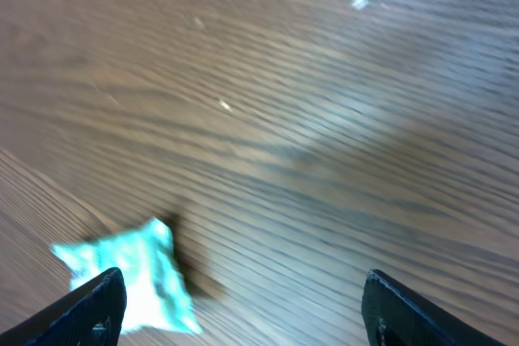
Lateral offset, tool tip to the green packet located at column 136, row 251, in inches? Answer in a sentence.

The lateral offset of the green packet located at column 136, row 251 from the gripper fingertips is 3.2 inches to the left.

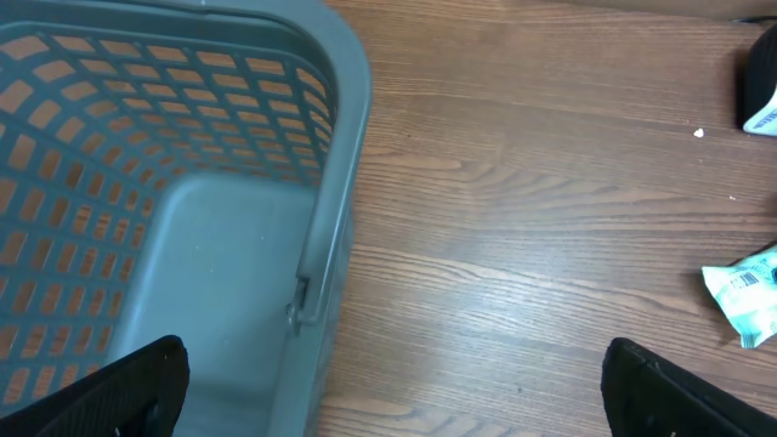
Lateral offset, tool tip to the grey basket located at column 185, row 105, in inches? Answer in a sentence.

The lateral offset of the grey basket located at column 185, row 105 from the gripper fingertips is 6.7 inches to the left.

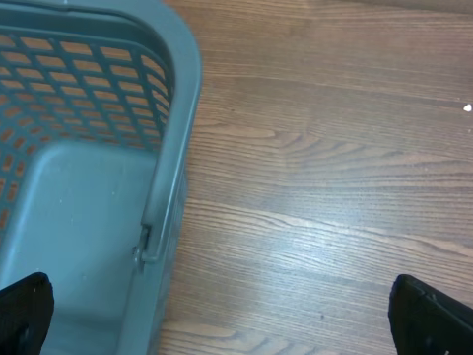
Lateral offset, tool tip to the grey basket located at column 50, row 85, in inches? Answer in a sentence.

The lateral offset of the grey basket located at column 50, row 85 from the gripper fingertips is 6.6 inches to the left.

